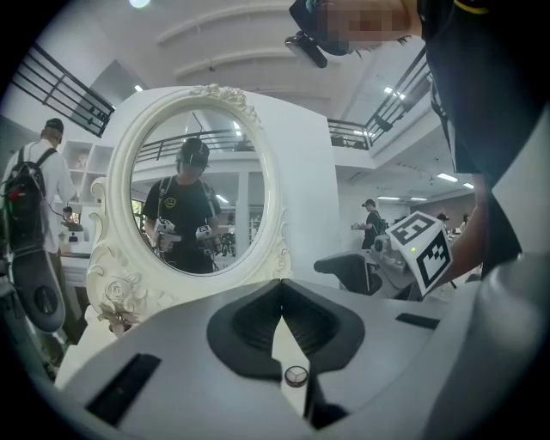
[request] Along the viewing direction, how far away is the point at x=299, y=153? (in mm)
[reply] ~868 millimetres
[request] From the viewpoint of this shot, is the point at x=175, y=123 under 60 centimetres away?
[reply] Yep
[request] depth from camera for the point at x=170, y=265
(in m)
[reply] ~0.265 metres
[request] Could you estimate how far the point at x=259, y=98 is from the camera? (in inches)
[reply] ~35.8 inches
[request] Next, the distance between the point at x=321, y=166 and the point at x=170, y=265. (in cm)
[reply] ~99.9 centimetres
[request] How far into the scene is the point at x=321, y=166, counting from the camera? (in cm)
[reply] ~88.7 centimetres
